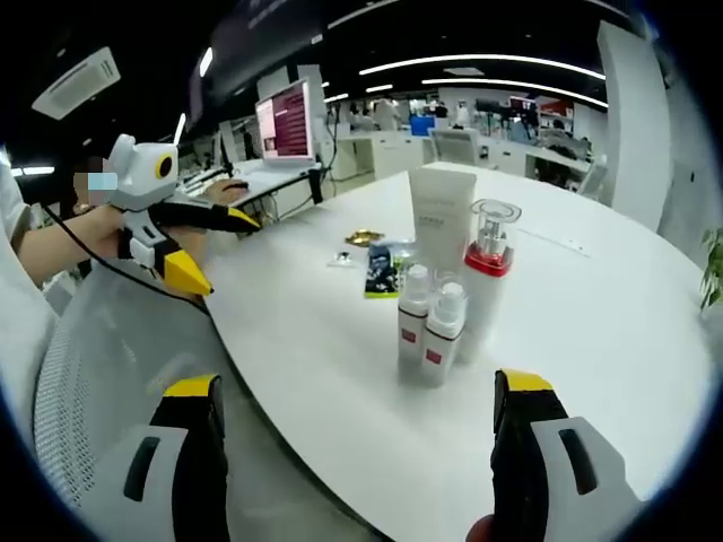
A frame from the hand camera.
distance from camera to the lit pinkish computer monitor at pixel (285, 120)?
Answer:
About 57.3 centimetres.
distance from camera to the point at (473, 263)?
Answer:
About 17.5 centimetres.
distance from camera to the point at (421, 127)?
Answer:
About 240.3 centimetres.
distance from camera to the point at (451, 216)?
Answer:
About 18.7 centimetres.
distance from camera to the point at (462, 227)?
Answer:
About 18.5 centimetres.
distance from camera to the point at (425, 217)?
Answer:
About 20.3 centimetres.
